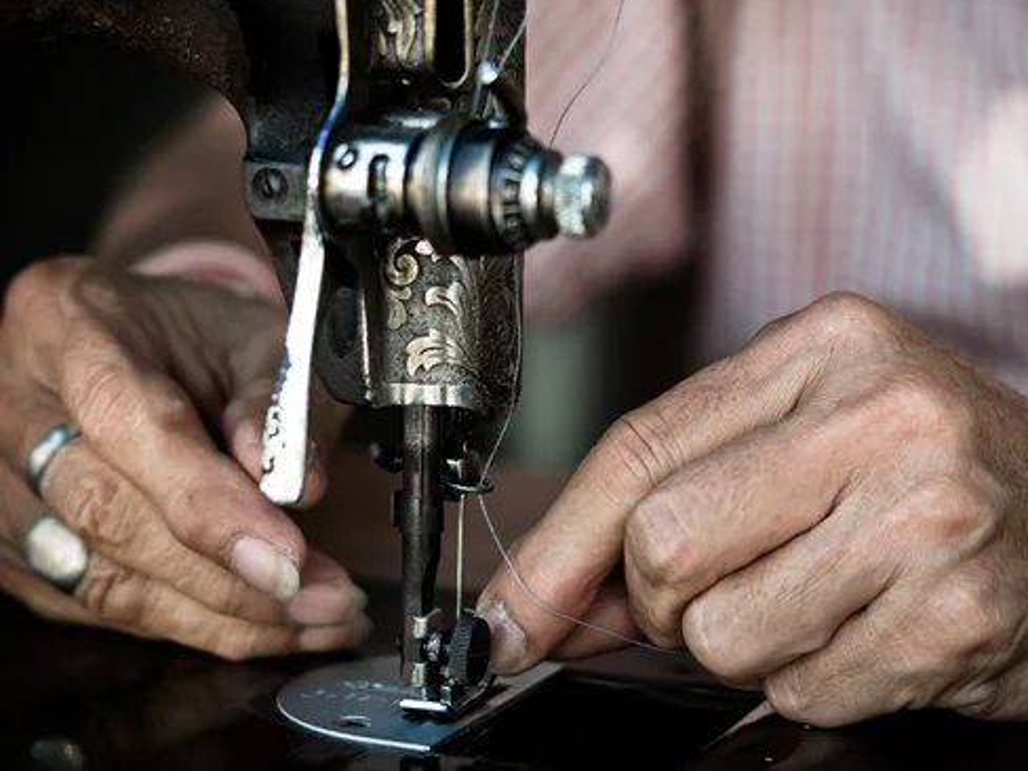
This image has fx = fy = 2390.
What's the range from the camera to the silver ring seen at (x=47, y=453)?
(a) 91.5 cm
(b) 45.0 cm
b
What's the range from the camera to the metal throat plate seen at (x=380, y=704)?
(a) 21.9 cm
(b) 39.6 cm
b
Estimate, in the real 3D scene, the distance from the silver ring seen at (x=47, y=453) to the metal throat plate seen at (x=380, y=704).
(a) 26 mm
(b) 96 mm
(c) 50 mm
b
